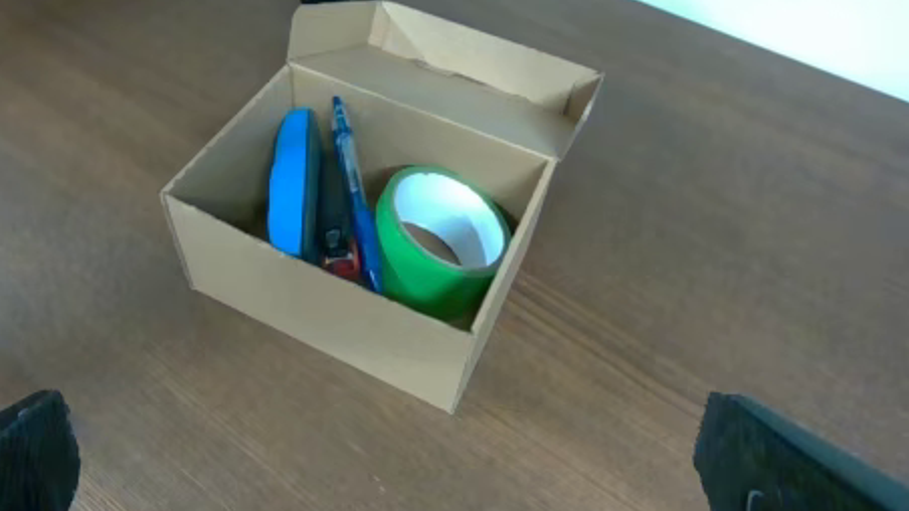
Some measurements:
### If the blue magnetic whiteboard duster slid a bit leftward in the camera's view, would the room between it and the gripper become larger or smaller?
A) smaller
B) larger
B) larger

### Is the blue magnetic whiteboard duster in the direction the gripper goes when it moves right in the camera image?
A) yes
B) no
B) no

